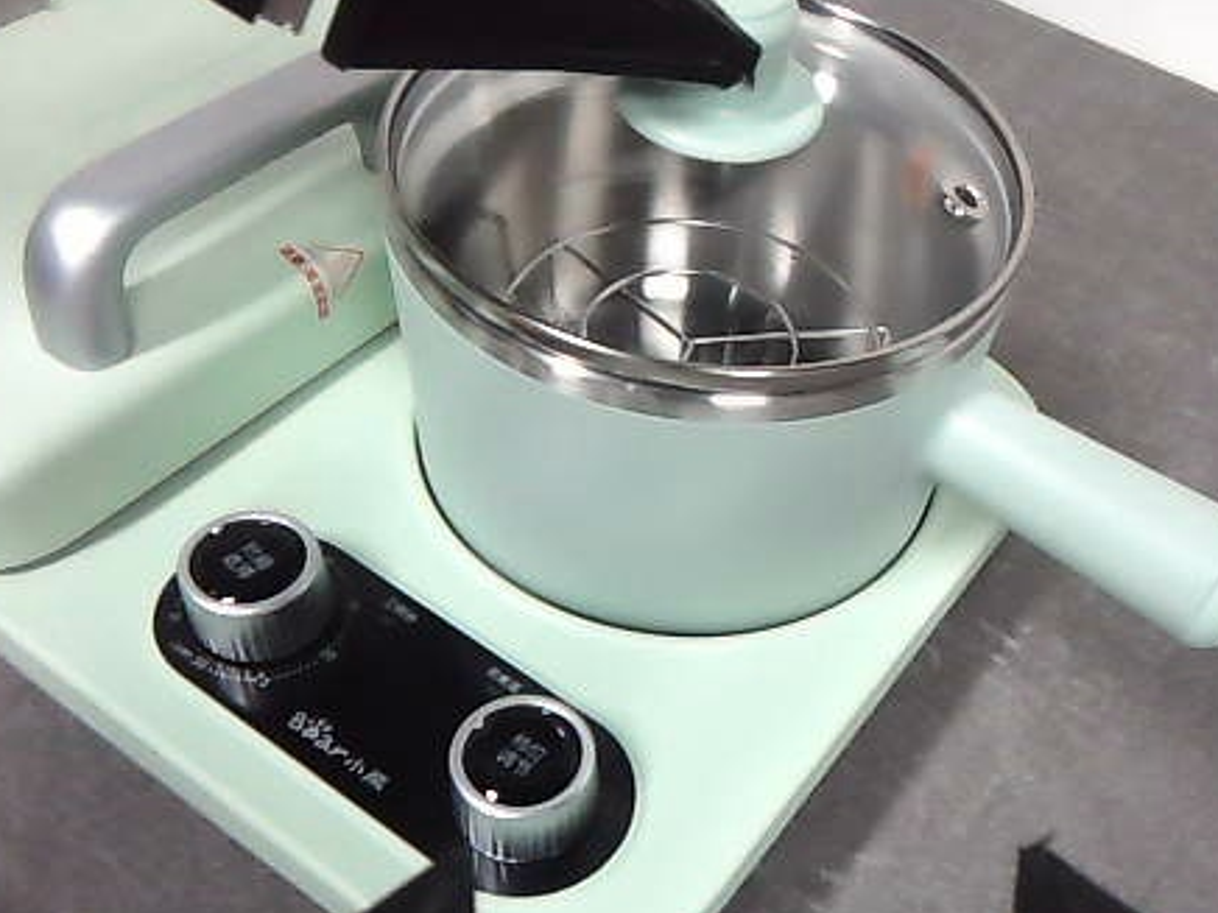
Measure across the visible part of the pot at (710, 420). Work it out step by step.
Physical size ≈ 15.7 cm
Edge pixels: (822, 607), (835, 10)
Apparent size = sqrt((835 - 822)^2 + (607 - 10)^2) = 597 px
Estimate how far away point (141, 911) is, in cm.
32.7
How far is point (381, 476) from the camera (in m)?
0.35
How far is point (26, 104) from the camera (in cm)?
38.5
